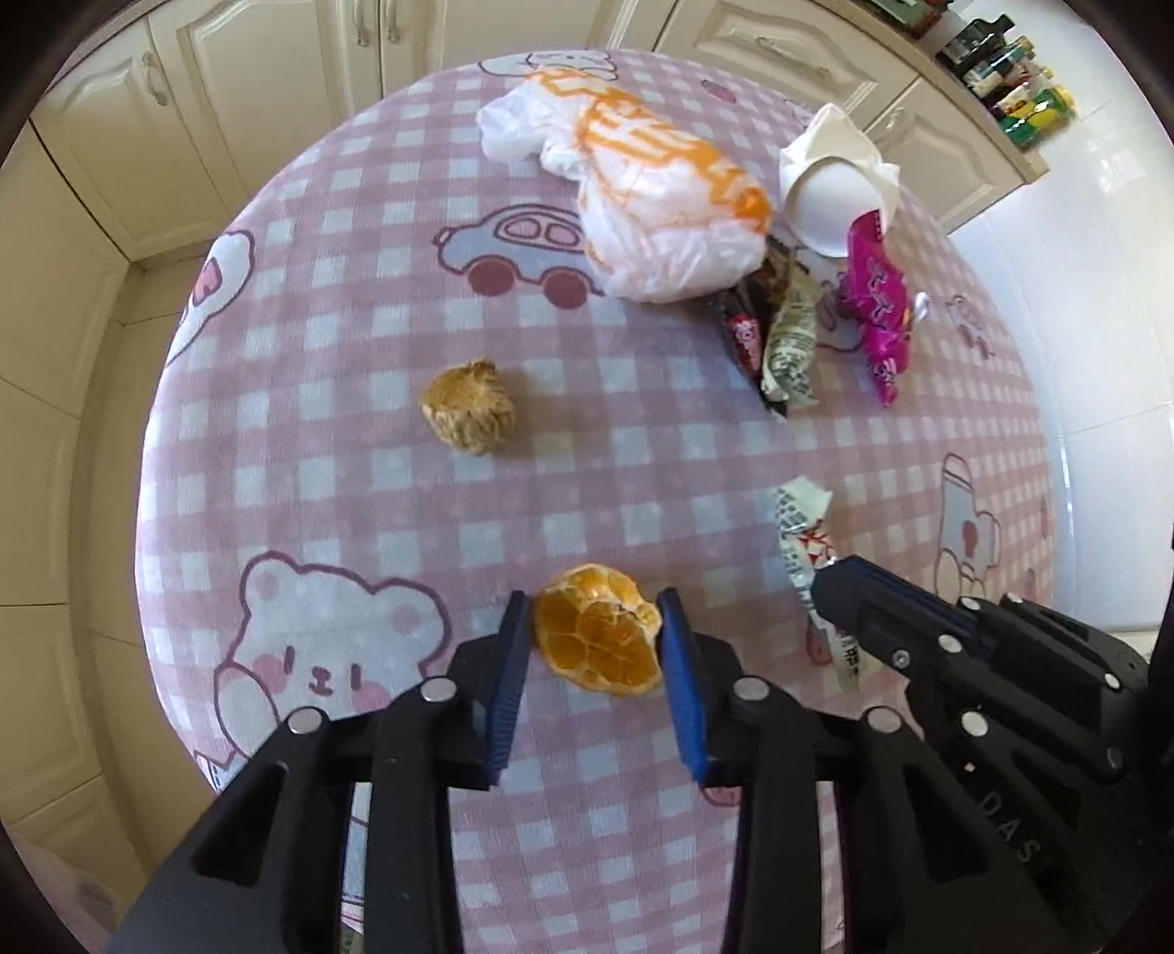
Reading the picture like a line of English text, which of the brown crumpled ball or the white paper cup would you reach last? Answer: the white paper cup
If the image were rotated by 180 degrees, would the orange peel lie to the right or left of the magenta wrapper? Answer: right
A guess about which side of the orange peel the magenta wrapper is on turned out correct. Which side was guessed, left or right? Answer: right
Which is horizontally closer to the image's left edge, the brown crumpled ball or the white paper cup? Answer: the brown crumpled ball
